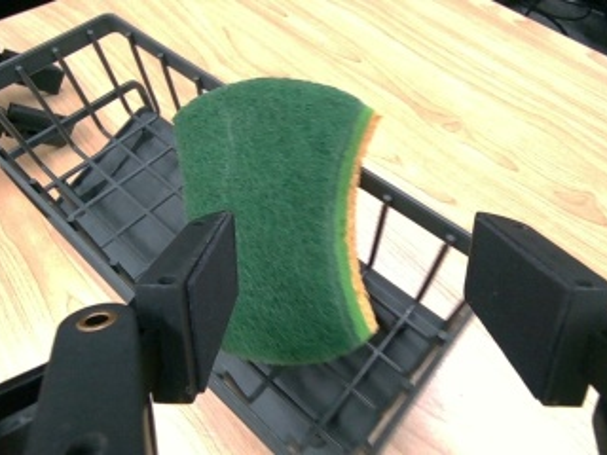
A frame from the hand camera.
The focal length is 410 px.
**Question:** Need depth of the point at (x=63, y=78) from the camera. I need it in centimetres. No need to be exact. Don't use digits.
**Answer:** thirty-five centimetres

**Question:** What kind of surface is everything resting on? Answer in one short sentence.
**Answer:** Everything is resting on a light wood-grain surface.

**Question:** For this image, is the point at (x=376, y=351) less than 9.3 centimetres away from the camera?
**Answer:** no

**Question:** What's the depth of the point at (x=378, y=285) in this frame? I need it in centimetres. No need to be exact. Don't use digits.
**Answer:** twenty centimetres

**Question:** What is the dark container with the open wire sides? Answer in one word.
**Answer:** Basket

**Question:** If I'm looking through this camera, how far away is the green sponge @ (x=272, y=228)? I need it in centimetres. No need to be exact. Don't use digits.
**Answer:** fourteen centimetres

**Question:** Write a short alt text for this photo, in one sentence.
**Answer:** A green scrubbing sponge sits in a dark wire basket between two black gripper fingers.

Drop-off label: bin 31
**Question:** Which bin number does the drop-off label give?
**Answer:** Bin 31

